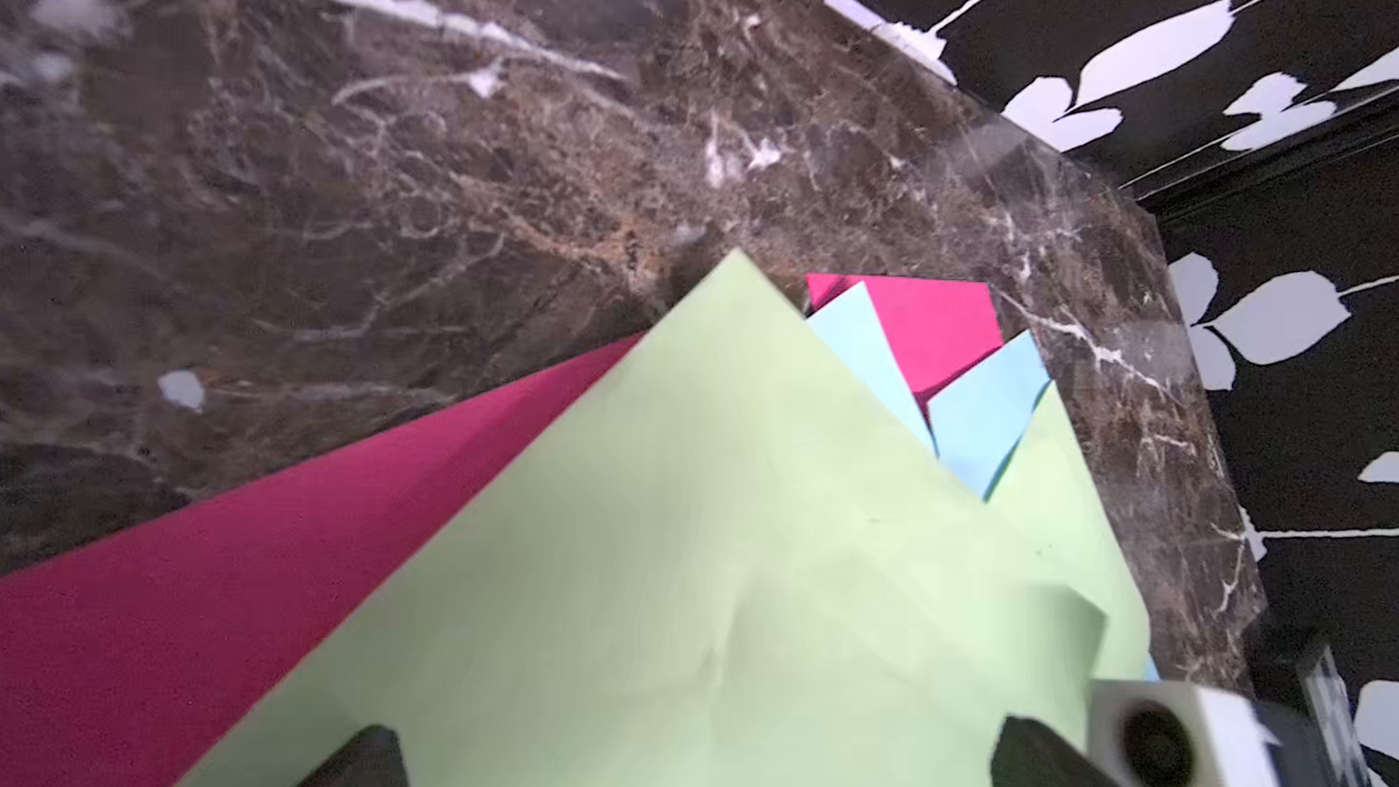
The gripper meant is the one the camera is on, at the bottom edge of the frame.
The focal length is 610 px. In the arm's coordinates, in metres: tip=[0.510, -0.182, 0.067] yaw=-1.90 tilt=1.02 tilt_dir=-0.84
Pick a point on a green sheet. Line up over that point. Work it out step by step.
Green sheet: pixel (698, 665)
Spot straight below the gripper: (570, 725)
Gap right in the picture: about 0.032 m
Gap up in the picture: about 0.010 m
Picture right, in the arm's axes = (cos(yaw), sin(yaw)) = (cos(-1.90), sin(-1.90)) = (-0.323, -0.946)
Picture up, in the arm's axes = (-sin(yaw), cos(yaw)) = (0.946, -0.323)
Move = gap right * picture right + gap up * picture up = 0.032 * (-0.323, -0.946) + 0.010 * (0.946, -0.323) = (-0.001, -0.034) m
New position = tip + move = (0.510, -0.182) + (-0.001, -0.034) = (0.509, -0.216) m
Distance to move = sqrt((-0.001)^2 + (-0.034)^2) = 0.034 m
Already lined up (within 0.02 m)? 0.034 >= 0.02, so no
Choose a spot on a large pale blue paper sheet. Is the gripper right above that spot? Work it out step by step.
Large pale blue paper sheet: pixel (981, 413)
Spot straight below the gripper: (570, 725)
Gap right in the picture: about 0.199 m
Gap up in the picture: about 0.108 m
Picture right, in the arm's axes = (cos(yaw), sin(yaw)) = (cos(-1.90), sin(-1.90)) = (-0.323, -0.946)
Picture up, in the arm's axes = (-sin(yaw), cos(yaw)) = (0.946, -0.323)
Move = gap right * picture right + gap up * picture up = 0.199 * (-0.323, -0.946) + 0.108 * (0.946, -0.323) = (0.038, -0.223) m
New position = tip + move = (0.510, -0.182) + (0.038, -0.223) = (0.548, -0.405) m
Distance to move = sqrt(0.038^2 + (-0.223)^2) = 0.226 m
Lined up (within 0.02 m)? 0.226 >= 0.02, so no
